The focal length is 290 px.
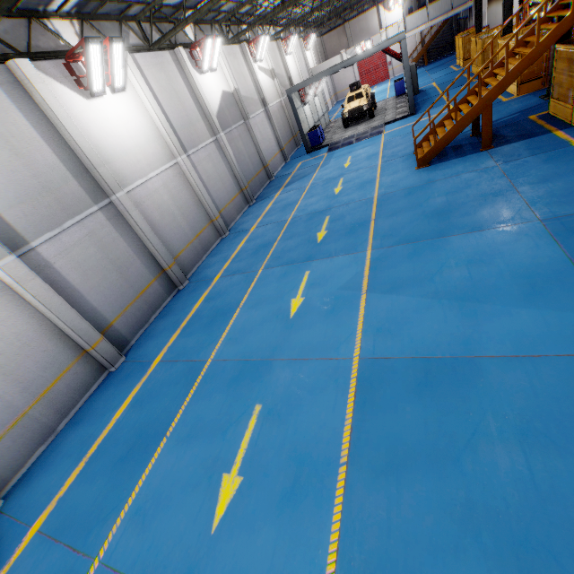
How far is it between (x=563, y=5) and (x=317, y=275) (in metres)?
12.4

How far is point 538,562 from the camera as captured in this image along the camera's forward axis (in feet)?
9.81

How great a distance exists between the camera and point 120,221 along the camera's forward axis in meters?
9.98

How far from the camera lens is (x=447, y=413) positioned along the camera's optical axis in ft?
14.5

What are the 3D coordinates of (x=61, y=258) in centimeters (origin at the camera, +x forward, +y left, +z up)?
(823, 647, 81)

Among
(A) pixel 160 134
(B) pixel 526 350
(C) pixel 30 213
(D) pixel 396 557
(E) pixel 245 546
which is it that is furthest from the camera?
(A) pixel 160 134

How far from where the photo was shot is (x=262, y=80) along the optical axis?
70.5ft

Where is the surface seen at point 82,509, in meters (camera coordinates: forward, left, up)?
(5.56, 3.95, -4.32)

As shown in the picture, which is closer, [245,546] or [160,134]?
[245,546]

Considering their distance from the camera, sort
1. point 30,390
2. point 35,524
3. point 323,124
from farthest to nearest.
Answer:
point 323,124
point 30,390
point 35,524

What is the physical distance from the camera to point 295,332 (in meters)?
7.16

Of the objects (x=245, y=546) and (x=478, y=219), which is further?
(x=478, y=219)

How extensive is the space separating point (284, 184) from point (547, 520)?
1800 cm

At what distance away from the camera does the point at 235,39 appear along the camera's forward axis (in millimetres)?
17375

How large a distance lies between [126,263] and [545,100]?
731 inches

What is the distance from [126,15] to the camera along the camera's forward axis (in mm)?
11258

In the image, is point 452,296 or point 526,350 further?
point 452,296

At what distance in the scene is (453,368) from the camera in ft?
16.2

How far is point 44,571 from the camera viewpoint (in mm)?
4910

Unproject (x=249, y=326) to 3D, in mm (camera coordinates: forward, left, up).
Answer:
(8062, 1046, -1121)

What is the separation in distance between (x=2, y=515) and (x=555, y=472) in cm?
1019

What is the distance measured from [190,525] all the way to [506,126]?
658 inches

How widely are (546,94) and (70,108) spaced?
18.9 metres
